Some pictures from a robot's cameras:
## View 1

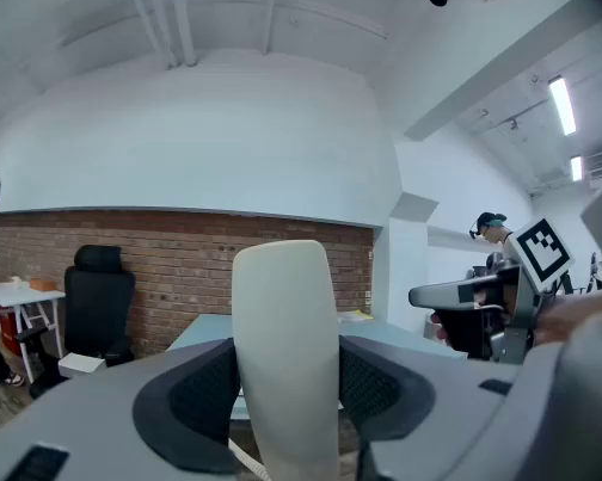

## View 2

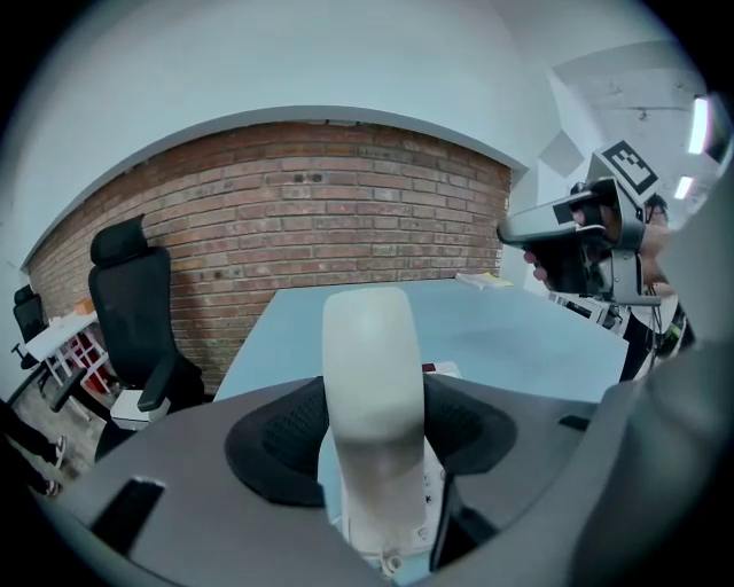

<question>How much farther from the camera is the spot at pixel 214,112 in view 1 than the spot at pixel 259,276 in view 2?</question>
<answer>41.9 centimeters</answer>
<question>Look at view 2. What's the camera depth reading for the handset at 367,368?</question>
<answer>roughly 7.6 centimeters</answer>
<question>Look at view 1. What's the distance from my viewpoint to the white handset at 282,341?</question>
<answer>roughly 9.1 centimeters</answer>
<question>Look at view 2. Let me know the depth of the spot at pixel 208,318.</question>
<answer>roughly 63.7 centimeters</answer>
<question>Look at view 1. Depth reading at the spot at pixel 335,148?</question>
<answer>roughly 127.4 centimeters</answer>
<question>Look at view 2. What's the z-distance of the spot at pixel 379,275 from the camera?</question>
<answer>roughly 77.3 centimeters</answer>
